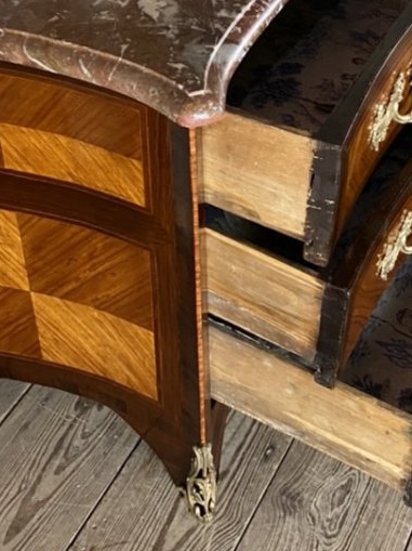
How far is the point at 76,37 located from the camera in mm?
764

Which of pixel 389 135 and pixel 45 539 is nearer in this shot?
pixel 389 135

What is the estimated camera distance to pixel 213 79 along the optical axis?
2.40ft

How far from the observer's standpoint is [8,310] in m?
1.07

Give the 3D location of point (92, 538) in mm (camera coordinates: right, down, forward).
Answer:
(-126, 290, 1162)

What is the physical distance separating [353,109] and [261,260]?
17cm

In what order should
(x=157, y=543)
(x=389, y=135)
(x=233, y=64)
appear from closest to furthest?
(x=233, y=64)
(x=389, y=135)
(x=157, y=543)

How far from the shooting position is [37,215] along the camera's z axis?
0.94 m

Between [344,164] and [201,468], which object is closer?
[344,164]

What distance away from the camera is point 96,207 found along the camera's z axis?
91cm

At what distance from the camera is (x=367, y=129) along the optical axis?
0.83 meters

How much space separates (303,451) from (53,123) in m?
0.57

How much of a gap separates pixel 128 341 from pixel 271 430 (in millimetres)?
310

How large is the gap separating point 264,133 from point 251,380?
308 mm

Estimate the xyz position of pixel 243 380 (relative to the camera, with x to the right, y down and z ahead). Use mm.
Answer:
(38, 103, 1017)

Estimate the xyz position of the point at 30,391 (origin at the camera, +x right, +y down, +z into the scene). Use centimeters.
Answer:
(-22, 15, 131)

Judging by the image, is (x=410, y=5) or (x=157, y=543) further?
(x=157, y=543)

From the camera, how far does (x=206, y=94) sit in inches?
28.4

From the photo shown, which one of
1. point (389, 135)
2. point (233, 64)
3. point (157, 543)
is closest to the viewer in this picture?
point (233, 64)

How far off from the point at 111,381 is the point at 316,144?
0.43 metres

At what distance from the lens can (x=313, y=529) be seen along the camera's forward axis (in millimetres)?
1165

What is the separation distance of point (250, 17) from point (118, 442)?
2.06 feet

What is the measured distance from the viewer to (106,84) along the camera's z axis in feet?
2.47
